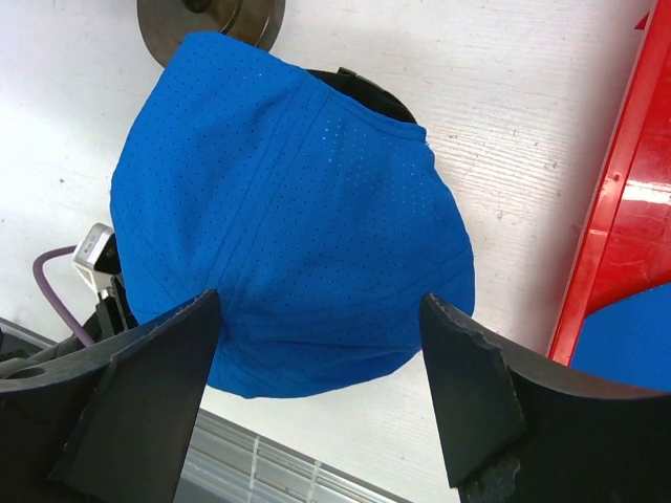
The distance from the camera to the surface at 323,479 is 431mm.
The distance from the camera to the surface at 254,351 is 168mm.
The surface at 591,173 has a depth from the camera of 318mm.
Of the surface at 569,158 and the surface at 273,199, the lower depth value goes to the surface at 273,199.
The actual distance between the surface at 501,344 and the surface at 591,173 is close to 287mm.
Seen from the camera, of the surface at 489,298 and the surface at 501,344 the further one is the surface at 489,298.
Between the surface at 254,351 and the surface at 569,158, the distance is 292mm.
